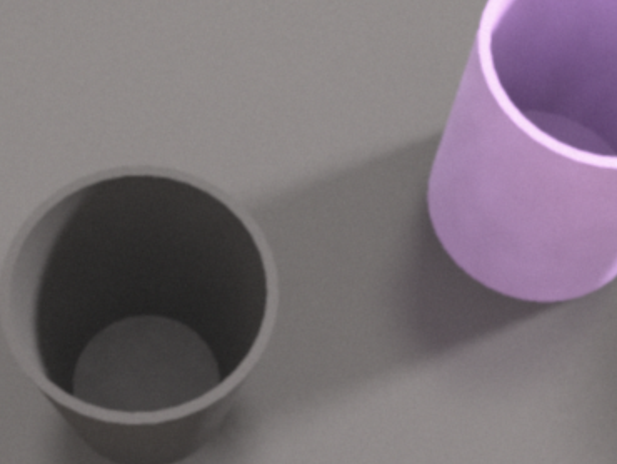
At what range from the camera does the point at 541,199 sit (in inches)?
16.42

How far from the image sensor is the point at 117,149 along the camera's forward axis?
0.490 meters

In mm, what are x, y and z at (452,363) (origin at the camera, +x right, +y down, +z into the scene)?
(47, 43, 466)

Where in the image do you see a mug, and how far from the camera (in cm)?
[589,89], 48.5 cm

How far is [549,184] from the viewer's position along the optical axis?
0.408 m

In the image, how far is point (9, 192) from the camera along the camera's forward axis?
480 millimetres

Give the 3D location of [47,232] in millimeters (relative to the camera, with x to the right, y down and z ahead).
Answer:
(-73, 0, 395)

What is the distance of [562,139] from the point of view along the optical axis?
501 millimetres

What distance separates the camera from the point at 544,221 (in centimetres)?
42.7

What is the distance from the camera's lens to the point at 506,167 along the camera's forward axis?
415mm

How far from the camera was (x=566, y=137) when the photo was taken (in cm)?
50.1

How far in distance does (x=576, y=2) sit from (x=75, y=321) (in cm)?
18.5
